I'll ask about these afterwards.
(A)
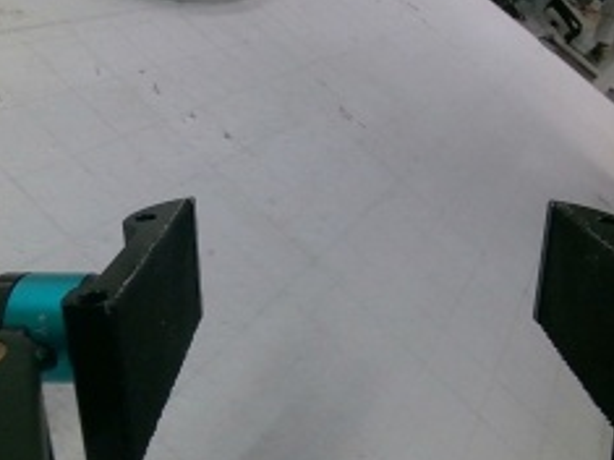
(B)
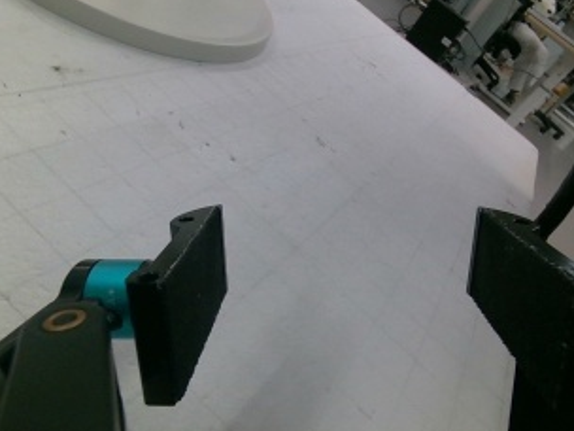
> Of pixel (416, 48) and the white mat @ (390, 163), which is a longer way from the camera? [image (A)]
pixel (416, 48)
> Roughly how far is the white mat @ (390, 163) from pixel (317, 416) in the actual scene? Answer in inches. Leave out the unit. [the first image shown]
5.4
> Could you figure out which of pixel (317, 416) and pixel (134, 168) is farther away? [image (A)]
pixel (134, 168)
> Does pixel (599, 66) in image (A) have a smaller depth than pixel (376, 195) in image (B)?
No.
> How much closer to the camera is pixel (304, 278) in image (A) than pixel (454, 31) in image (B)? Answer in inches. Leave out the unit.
82.6
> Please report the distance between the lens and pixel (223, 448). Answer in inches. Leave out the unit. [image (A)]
5.2
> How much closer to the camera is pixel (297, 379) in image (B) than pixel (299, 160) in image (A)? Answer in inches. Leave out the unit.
3.0
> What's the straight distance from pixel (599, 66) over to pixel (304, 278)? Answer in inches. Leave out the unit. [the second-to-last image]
120.1
